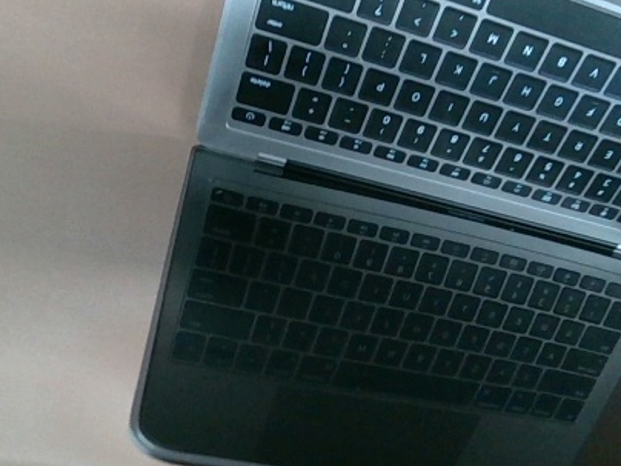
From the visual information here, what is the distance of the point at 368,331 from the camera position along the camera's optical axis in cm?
21.6

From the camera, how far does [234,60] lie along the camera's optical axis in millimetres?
278

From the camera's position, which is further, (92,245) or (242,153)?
(92,245)

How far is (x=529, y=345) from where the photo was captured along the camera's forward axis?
0.241 meters

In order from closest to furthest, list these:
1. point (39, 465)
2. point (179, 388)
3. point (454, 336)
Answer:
point (179, 388)
point (454, 336)
point (39, 465)

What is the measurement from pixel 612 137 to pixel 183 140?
224 millimetres

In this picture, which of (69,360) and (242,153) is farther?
(69,360)

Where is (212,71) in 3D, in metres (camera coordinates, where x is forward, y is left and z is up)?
(0.280, 0.046, 0.076)

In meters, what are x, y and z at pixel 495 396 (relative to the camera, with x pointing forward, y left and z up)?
(0.206, -0.063, -0.056)

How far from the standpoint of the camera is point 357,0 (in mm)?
268

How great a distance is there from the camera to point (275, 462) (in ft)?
0.462

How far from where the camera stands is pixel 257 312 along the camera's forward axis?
0.674 ft

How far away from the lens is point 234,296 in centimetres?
20.9

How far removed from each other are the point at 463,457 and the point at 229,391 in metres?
0.070

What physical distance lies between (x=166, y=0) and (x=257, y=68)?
0.165 feet

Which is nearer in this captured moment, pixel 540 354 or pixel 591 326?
pixel 540 354

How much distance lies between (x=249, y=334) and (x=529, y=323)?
129 mm

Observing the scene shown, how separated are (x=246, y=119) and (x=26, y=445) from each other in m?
0.298

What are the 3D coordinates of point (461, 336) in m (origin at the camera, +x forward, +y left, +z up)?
(0.233, -0.059, -0.040)

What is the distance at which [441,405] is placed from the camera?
0.632 feet

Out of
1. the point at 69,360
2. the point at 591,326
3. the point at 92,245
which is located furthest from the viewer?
the point at 69,360

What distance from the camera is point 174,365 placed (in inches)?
6.67

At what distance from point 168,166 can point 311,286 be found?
0.406ft
